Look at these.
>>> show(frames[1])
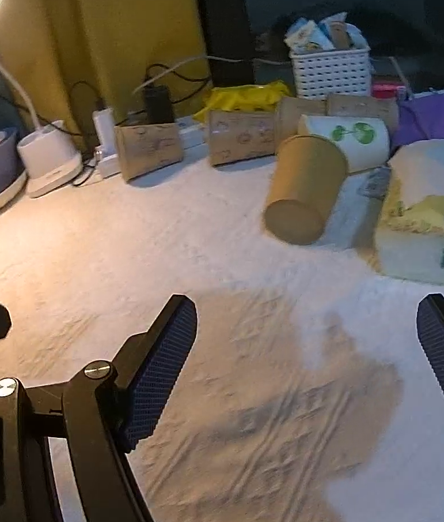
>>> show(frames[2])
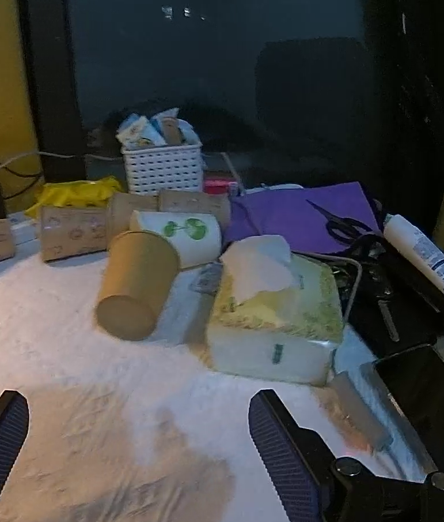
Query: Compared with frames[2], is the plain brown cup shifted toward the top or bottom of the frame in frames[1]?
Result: top
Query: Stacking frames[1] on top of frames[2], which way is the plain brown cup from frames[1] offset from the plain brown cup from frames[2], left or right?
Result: right
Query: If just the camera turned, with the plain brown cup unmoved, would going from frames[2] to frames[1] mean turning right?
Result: no
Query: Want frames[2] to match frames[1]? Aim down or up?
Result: down
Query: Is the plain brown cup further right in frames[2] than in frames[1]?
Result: no
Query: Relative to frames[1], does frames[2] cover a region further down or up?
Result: up
